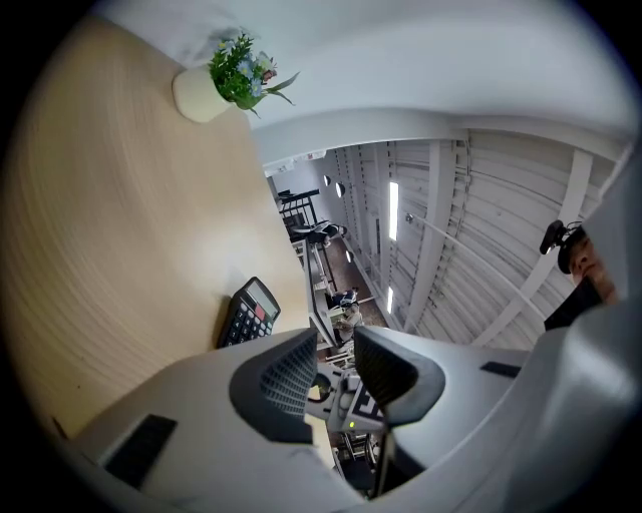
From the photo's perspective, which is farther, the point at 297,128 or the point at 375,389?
the point at 297,128

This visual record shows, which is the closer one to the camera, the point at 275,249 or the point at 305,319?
the point at 275,249

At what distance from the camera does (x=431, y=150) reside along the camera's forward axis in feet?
5.126

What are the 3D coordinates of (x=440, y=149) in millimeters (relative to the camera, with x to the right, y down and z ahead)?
(1367, -1315, 1444)

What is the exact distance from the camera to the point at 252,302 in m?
0.250

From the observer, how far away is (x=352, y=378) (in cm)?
19.9

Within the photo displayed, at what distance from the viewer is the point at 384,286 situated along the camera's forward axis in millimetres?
4659

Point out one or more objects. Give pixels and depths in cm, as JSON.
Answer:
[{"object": "calculator", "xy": [245, 312], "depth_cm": 22.6}]

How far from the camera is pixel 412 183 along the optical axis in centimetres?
273.3

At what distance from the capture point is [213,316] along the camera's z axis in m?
0.184

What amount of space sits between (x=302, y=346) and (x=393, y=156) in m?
3.926

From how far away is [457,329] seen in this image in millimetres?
2394

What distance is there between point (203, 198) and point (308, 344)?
301mm

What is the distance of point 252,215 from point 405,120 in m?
1.522

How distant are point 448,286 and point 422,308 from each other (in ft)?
4.198

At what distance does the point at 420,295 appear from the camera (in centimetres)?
321.9

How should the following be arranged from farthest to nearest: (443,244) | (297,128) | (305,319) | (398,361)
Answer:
(443,244)
(297,128)
(305,319)
(398,361)

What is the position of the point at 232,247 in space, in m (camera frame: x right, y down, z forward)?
(-0.220, -0.011, 0.292)
